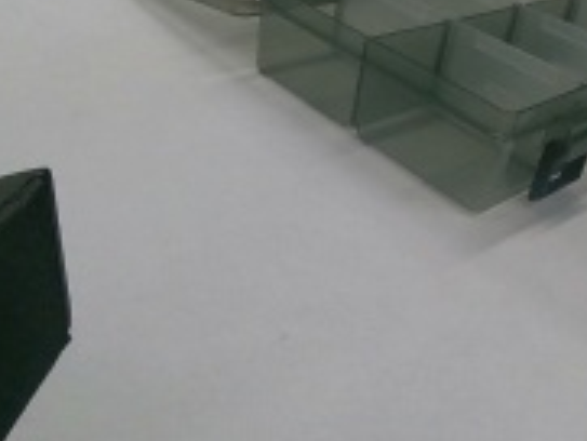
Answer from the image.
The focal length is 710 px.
From the viewpoint of this photo, the spot at (517, 92) is 0.260m away.
Measured from the camera, the spot at (429, 410) is 0.174m away.
The depth offset of the spot at (82, 66) relative to the spot at (115, 319) is 0.107m.
Between the spot at (118, 325) and the spot at (40, 115), the one that comes first in depth is the spot at (118, 325).
